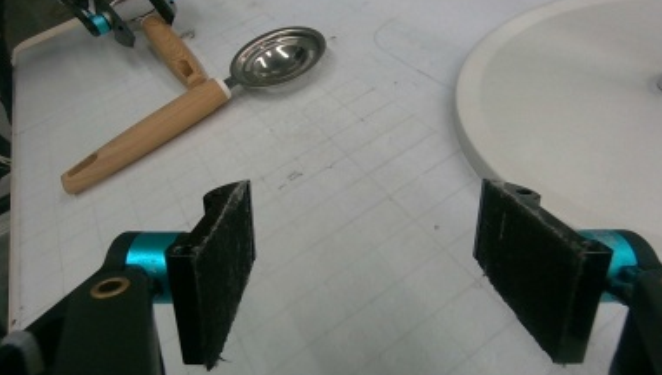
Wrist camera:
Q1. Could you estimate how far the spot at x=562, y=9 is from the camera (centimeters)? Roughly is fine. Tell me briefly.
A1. From where the picture was taken, the spot at x=562, y=9 is about 24 cm away.

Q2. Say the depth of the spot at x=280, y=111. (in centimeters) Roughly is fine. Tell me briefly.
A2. The spot at x=280, y=111 lies at roughly 26 cm from the camera.

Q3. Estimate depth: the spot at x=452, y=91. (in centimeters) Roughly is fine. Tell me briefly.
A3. Along the camera's viewing axis, the spot at x=452, y=91 is 23 cm out.

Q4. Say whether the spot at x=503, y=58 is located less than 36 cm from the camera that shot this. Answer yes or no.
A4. Yes

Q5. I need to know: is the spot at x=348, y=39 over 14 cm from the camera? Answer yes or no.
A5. Yes

